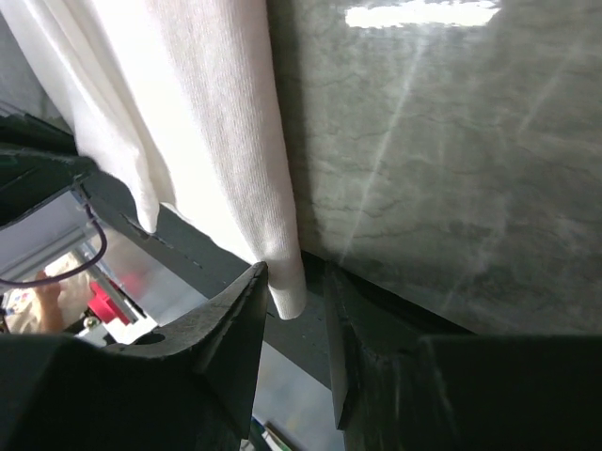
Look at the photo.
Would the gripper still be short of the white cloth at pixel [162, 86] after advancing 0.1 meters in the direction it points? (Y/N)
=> N
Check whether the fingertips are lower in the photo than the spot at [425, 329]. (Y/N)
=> N
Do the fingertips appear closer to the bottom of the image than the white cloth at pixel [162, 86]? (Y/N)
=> Y
